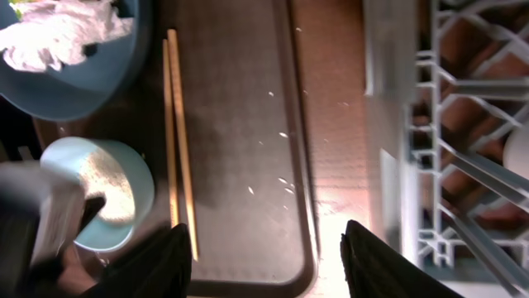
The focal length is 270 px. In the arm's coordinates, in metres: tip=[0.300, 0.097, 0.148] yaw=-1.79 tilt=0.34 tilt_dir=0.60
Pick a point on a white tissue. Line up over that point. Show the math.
White tissue: pixel (63, 25)
Where the gripper would land: (306, 154)
Gap right in the image ≈ -0.217 m
Gap up in the image ≈ 0.113 m
Image right, in the arm's axes = (cos(yaw), sin(yaw)) = (cos(-1.79), sin(-1.79)) = (-0.217, -0.976)
Image up, in the arm's axes = (-sin(yaw), cos(yaw)) = (0.976, -0.217)
Move = gap right × image right + gap up × image up = -0.217 × (-0.217, -0.976) + 0.113 × (0.976, -0.217) = (0.157, 0.187) m
New position = tip + move = (0.300, 0.097) + (0.157, 0.187) = (0.457, 0.284) m
Distance to move = √(0.157² + 0.187²) = 0.244 m
Lined up to begin with (within 0.02 m)? 0.244 ≥ 0.02, so no
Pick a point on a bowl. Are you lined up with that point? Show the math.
Bowl: pixel (61, 95)
Where the gripper would land: (306, 154)
Gap right in the image ≈ -0.254 m
Gap up in the image ≈ 0.051 m
Image right, in the arm's axes = (cos(yaw), sin(yaw)) = (cos(-1.79), sin(-1.79)) = (-0.217, -0.976)
Image up, in the arm's axes = (-sin(yaw), cos(yaw)) = (0.976, -0.217)
Move = gap right × image right + gap up × image up = -0.254 × (-0.217, -0.976) + 0.051 × (0.976, -0.217) = (0.105, 0.237) m
New position = tip + move = (0.300, 0.097) + (0.105, 0.237) = (0.405, 0.334) m
Distance to move = √(0.105² + 0.237²) = 0.259 m
Lined up (within 0.02 m)? 0.259 ≥ 0.02, so no
